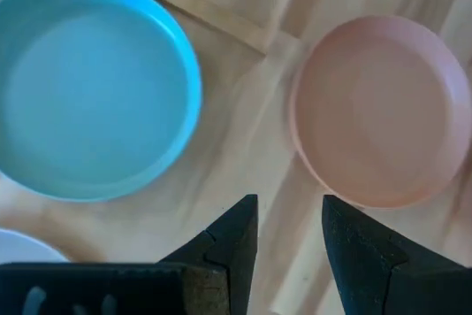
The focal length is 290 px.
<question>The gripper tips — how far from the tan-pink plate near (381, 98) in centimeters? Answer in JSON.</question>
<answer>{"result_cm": 22.5}</answer>
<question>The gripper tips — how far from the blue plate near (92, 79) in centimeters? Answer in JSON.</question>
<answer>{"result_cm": 23.6}</answer>
